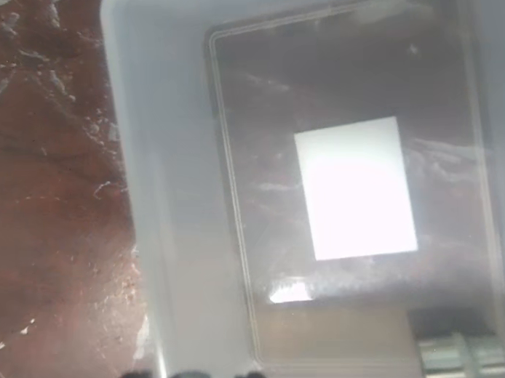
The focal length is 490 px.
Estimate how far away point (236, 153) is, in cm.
18.9
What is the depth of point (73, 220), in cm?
21.5
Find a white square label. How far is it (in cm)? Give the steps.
Location: (353, 155)
Endpoints: (345, 125), (367, 255)
Size in pixels = √((367 - 345)² + (255 - 125)²) = 132 px
Real size ≈ 4.5 cm
Distance = focal length · real size / size in pixels = 490 · 4.5 / 132 = 16.7 cm
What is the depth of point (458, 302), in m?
0.173
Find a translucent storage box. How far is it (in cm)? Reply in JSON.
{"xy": [377, 92], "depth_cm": 17.4}
